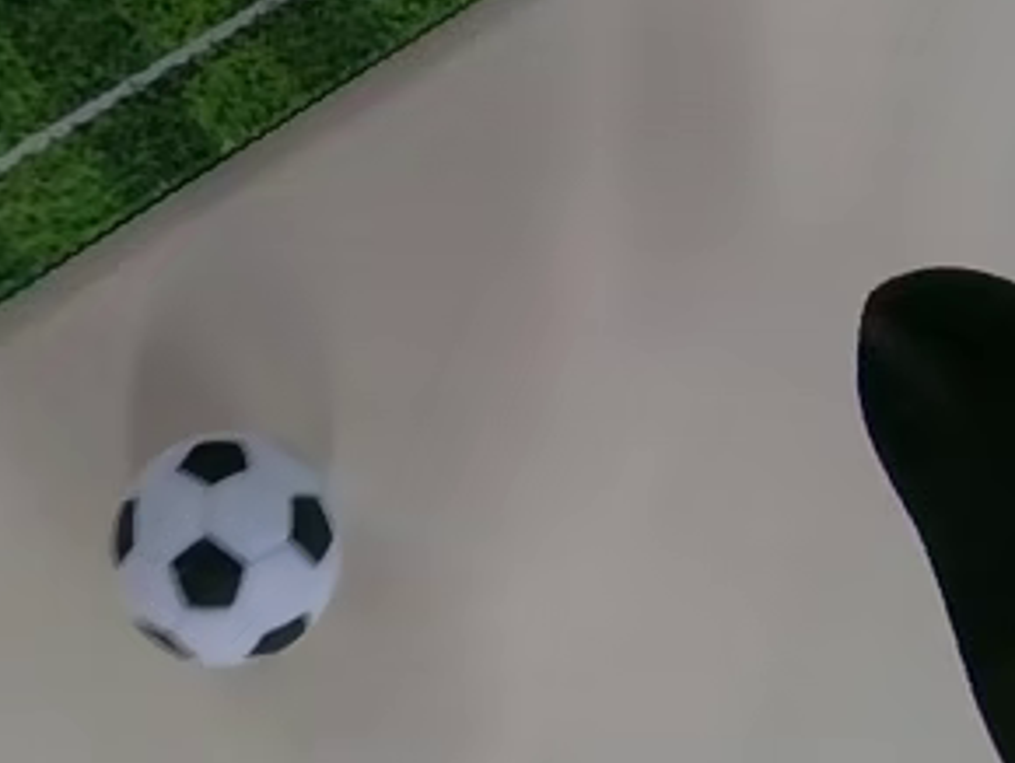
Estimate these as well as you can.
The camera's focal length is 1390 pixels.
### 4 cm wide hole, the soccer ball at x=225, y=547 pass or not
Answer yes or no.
Yes

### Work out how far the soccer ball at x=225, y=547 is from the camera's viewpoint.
~127 mm

